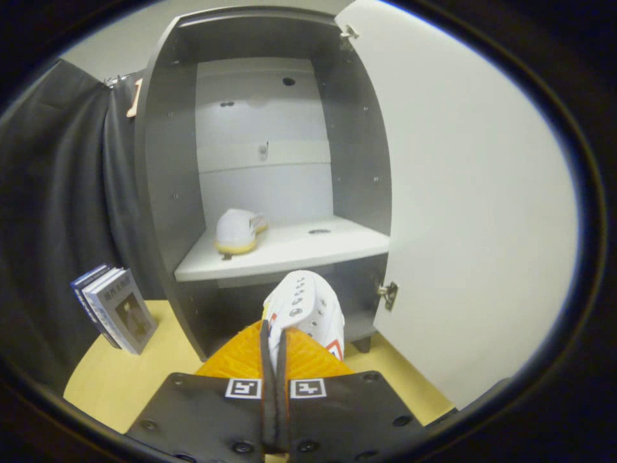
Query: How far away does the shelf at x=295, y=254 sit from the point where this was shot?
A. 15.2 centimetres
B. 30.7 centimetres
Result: B
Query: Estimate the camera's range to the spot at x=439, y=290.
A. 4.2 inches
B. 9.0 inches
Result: B
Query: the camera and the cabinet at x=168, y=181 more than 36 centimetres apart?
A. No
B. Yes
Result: A
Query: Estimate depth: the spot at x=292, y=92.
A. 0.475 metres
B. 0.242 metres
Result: A
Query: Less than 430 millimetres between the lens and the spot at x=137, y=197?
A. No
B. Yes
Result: A
